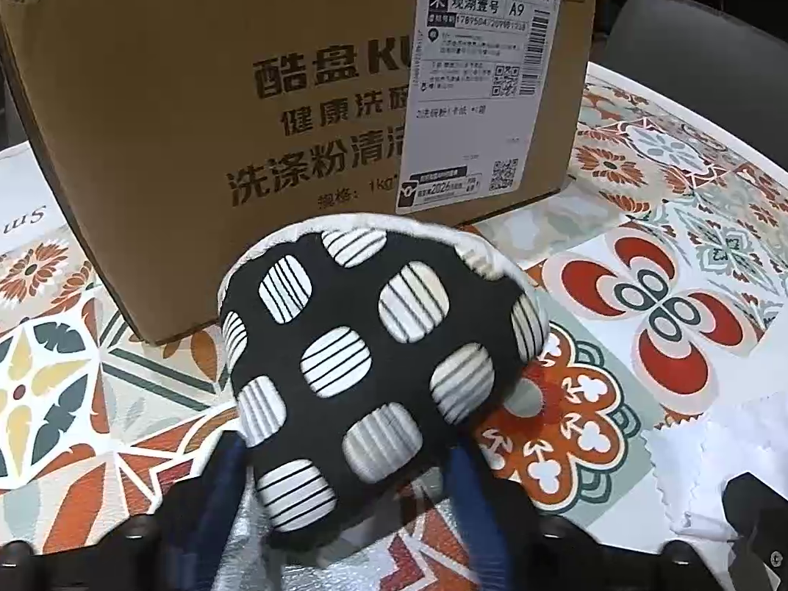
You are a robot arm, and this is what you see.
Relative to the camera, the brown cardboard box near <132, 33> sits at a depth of 9 centimeters.
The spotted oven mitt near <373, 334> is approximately 8 centimeters in width.
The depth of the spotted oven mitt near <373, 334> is 10 centimeters.
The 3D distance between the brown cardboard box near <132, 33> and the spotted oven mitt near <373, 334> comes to 10 centimeters.
